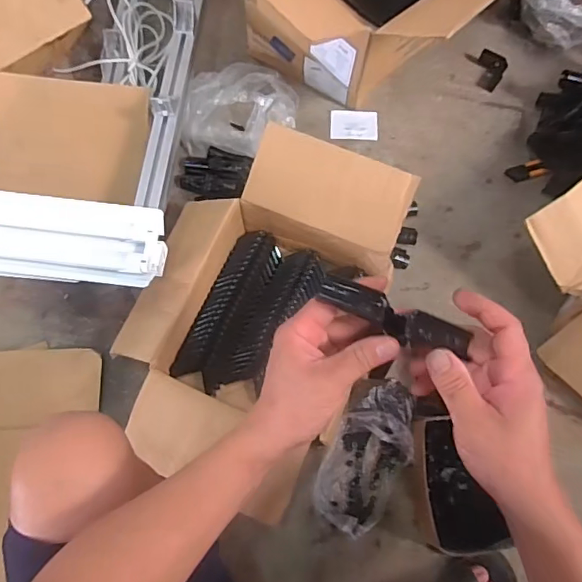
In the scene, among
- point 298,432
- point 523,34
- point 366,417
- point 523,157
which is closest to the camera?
point 298,432

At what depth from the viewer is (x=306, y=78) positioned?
103.0 centimetres

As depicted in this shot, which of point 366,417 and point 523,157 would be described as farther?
point 523,157

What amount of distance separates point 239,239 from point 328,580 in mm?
604

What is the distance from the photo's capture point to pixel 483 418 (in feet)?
1.174

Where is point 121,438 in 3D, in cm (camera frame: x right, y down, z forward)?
(-15.9, 14.0, 46.1)

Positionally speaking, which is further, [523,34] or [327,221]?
[523,34]

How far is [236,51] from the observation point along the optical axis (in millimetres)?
1088

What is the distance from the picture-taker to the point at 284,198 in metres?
0.823

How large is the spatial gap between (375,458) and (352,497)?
0.078m

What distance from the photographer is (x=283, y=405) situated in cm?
39.0

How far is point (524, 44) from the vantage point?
111.0 centimetres

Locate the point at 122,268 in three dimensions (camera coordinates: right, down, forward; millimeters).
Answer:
(-248, -33, 732)

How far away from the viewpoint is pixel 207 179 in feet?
3.123

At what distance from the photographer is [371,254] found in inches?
31.90

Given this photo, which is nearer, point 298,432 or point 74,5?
point 298,432

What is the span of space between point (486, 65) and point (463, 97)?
8.8 cm

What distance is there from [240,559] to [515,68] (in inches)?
43.23

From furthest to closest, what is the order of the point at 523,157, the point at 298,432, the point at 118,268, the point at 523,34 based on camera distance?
the point at 523,34, the point at 523,157, the point at 118,268, the point at 298,432

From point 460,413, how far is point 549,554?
119 mm

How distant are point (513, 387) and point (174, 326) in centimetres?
54.1

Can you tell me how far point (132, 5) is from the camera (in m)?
1.070

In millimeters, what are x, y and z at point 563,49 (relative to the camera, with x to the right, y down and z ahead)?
(585, -515, 1086)
